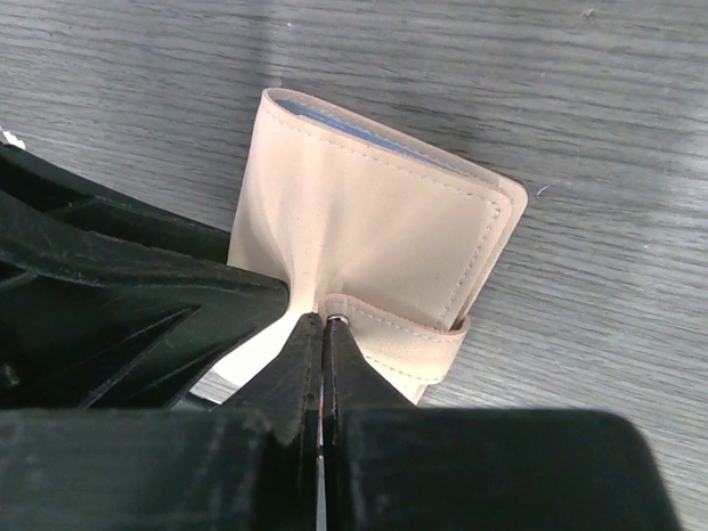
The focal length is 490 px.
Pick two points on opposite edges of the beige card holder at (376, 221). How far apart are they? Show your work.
Actual span ≈ 7.4 cm
Edges: (234, 224), (468, 318)
Apparent span = sqrt((468 - 234)^2 + (318 - 224)^2) = 252 px
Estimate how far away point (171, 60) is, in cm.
15.5
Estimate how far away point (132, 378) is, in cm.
12.8
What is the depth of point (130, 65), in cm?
16.2
